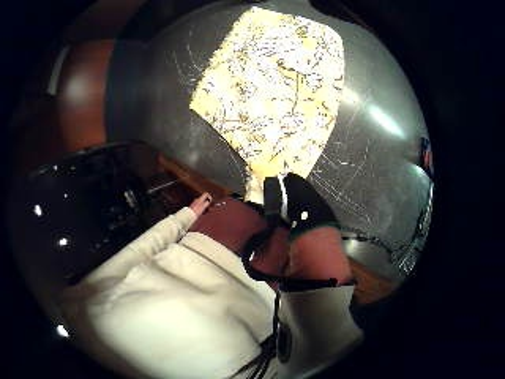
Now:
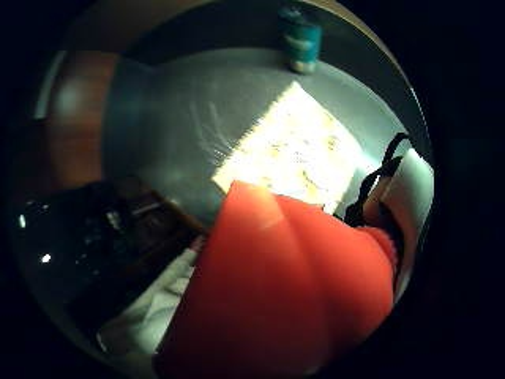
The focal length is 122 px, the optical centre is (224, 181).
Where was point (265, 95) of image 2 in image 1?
[229, 20]
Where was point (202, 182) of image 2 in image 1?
[183, 114]
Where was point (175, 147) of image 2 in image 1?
[162, 93]
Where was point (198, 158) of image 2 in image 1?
[178, 94]
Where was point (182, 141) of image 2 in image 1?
[167, 85]
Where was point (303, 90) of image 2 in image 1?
[262, 9]
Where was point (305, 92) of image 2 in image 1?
[263, 9]
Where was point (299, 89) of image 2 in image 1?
[257, 9]
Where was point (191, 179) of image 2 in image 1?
[174, 116]
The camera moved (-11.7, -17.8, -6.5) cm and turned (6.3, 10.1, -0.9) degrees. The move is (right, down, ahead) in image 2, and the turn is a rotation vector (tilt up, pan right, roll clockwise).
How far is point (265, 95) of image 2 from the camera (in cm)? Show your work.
Match in image 1: (229, 20)
Lens distortion: too large to triangulate
Depth ≈ 26.3 cm
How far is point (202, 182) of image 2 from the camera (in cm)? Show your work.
Match in image 1: (183, 114)
Lens distortion: too large to triangulate
Depth ≈ 40.7 cm
